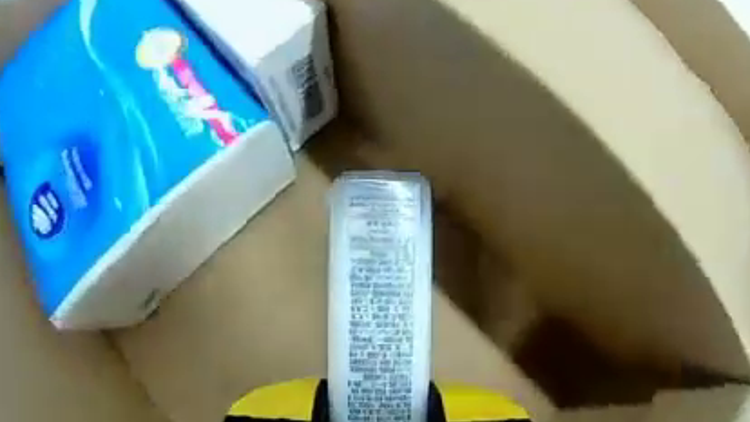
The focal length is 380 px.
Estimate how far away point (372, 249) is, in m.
0.102
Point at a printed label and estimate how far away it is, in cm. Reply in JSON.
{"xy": [381, 314], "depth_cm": 10.0}
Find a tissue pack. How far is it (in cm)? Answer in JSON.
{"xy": [125, 142], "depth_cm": 9.4}
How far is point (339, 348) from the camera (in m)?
0.098
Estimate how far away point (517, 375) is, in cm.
13.2
